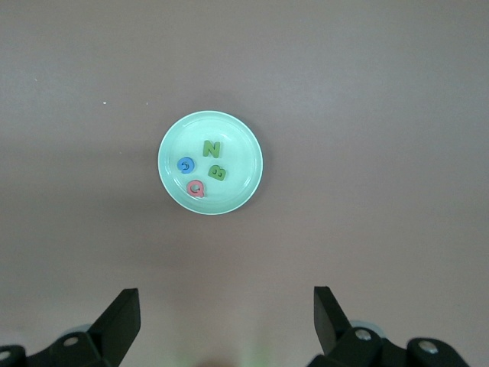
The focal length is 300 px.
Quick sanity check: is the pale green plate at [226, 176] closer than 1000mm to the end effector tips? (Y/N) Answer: Y
